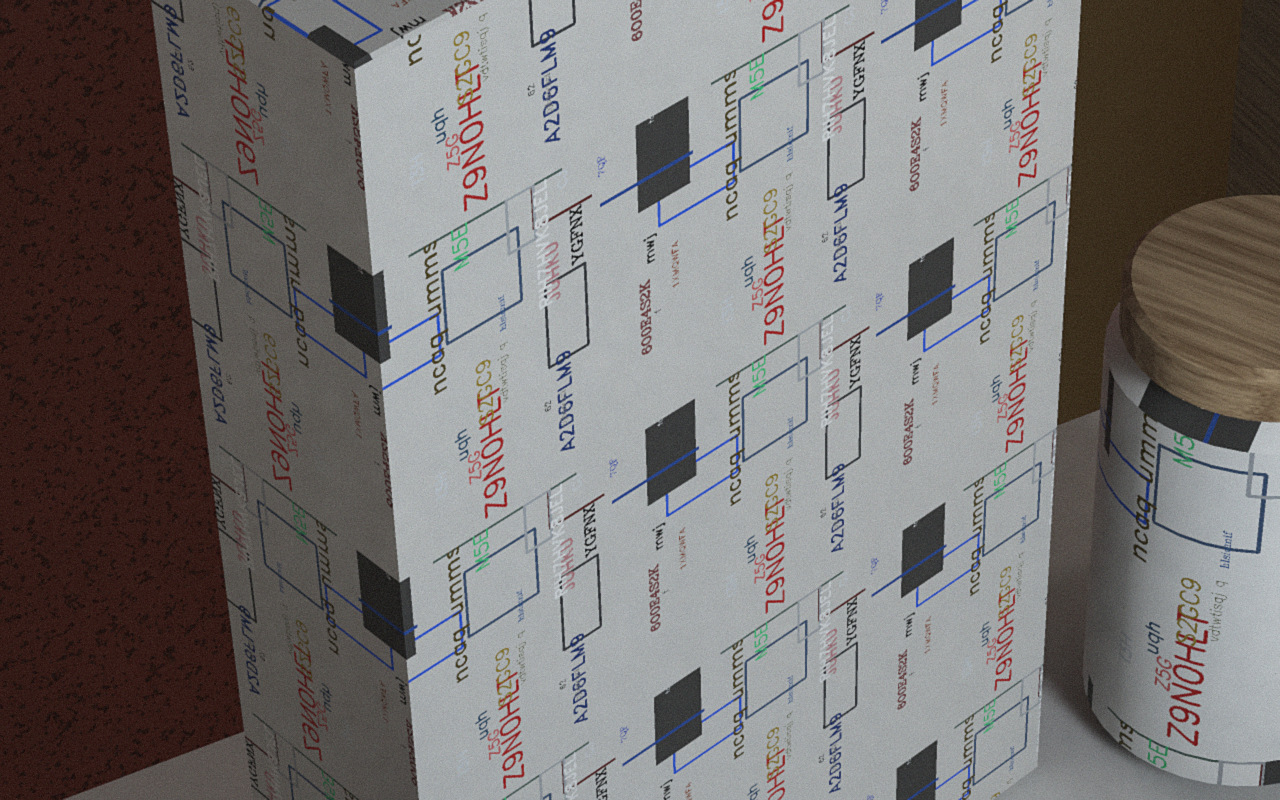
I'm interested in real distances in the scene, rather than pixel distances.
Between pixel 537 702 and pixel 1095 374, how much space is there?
1121 mm

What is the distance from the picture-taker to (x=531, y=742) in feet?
2.591

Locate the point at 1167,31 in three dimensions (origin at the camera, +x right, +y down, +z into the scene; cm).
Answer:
(23.9, -16.7, 179.0)

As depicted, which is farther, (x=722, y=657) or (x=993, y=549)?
(x=993, y=549)

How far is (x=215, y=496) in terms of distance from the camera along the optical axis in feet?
2.551

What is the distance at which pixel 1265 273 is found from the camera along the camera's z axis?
34.60 inches

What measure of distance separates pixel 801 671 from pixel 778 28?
0.171 m

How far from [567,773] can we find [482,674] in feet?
0.152

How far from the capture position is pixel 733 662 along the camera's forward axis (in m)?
0.828

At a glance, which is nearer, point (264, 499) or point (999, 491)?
point (264, 499)

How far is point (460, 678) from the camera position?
0.763 metres

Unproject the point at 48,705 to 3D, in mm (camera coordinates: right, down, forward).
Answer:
(-186, 96, 1246)

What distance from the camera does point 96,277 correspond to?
1.155m

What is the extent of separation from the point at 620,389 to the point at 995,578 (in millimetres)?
163

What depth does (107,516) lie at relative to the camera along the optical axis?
1.212m

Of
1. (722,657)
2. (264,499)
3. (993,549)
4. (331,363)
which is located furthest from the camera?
(993,549)

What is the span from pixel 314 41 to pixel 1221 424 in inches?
10.97

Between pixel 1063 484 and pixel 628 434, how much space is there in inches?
11.11

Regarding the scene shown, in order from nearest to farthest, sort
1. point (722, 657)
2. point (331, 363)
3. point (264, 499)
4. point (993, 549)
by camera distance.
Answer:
1. point (331, 363)
2. point (264, 499)
3. point (722, 657)
4. point (993, 549)

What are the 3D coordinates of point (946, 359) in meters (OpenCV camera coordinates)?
(0.064, -0.008, 0.830)

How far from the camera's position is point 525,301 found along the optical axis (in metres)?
0.721

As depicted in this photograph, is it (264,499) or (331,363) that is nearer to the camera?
(331,363)

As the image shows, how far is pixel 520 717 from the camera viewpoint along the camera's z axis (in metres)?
0.783
